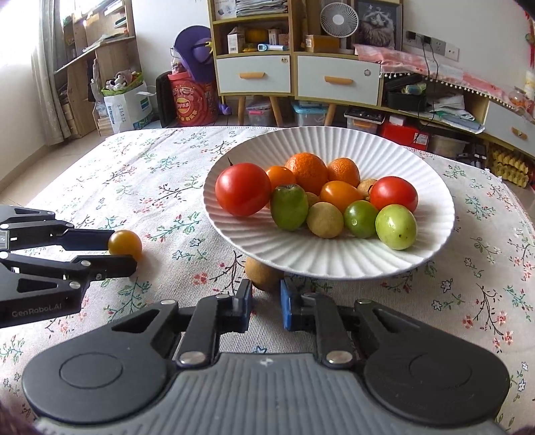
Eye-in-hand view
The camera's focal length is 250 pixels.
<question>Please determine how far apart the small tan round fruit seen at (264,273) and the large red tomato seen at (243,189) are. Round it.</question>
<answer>~5 centimeters</answer>
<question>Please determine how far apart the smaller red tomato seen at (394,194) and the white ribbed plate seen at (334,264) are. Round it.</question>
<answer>~7 centimeters</answer>
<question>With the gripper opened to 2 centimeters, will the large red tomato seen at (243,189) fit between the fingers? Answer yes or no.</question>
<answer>no</answer>
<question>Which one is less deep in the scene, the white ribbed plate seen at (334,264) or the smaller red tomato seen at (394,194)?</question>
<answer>the white ribbed plate</answer>
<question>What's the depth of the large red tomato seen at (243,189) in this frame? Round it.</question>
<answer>~16 centimeters</answer>
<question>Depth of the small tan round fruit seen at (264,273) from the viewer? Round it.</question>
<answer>~15 centimeters</answer>
